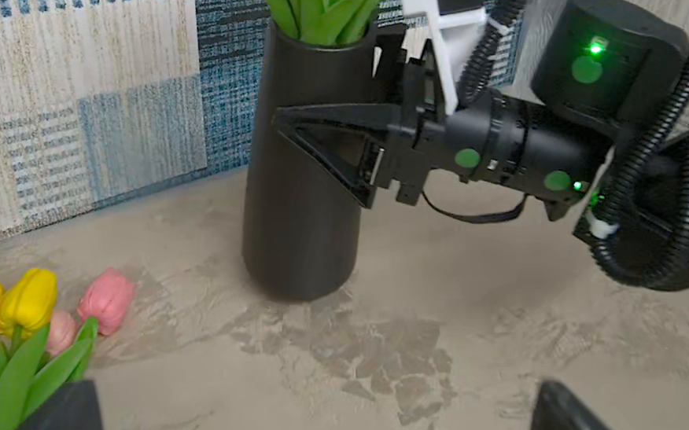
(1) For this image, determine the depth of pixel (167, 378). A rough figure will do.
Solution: 40 centimeters
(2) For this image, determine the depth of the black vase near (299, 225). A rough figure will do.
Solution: 41 centimeters
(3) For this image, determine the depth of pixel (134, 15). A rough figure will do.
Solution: 49 centimeters
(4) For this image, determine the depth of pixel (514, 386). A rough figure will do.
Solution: 42 centimeters
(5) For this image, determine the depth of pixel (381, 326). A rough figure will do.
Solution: 45 centimeters
